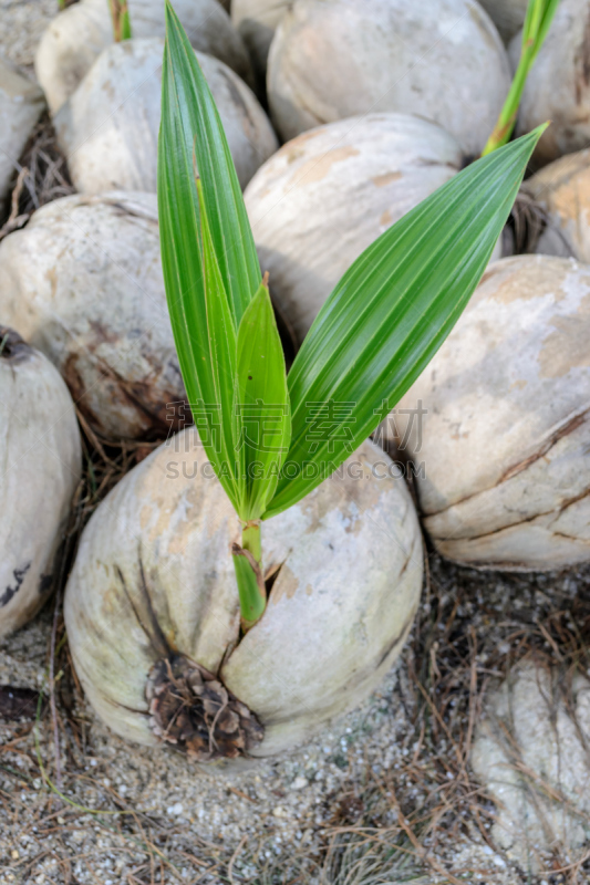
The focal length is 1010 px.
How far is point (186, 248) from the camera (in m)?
0.50
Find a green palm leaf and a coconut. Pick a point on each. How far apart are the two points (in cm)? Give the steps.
Green palm leaf: pixel (394, 315), depth: about 49.4 cm
Coconut: pixel (195, 604), depth: about 58.0 cm
Gap in the image plane: about 18.7 cm
Depth gap = 58.0 - 49.4 = 8.6 cm
Distance = sqrt(gap in the image plane^2 + depth gap^2) = sqrt(18.7^2 + 8.6^2) = 20.6 cm
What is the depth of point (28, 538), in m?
0.63
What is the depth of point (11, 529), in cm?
61.6
